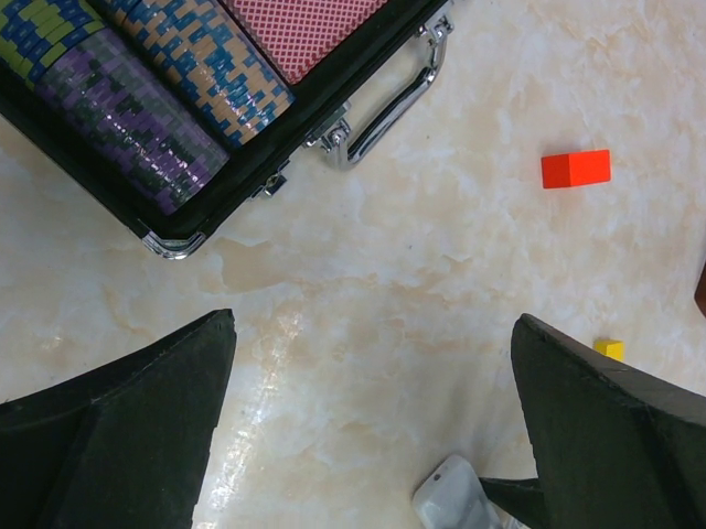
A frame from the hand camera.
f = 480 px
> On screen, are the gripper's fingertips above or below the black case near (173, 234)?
below
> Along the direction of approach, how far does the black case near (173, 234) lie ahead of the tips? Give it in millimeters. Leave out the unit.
60
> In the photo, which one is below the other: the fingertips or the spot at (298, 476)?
the spot at (298, 476)
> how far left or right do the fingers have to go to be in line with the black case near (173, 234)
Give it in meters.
left by 0.083
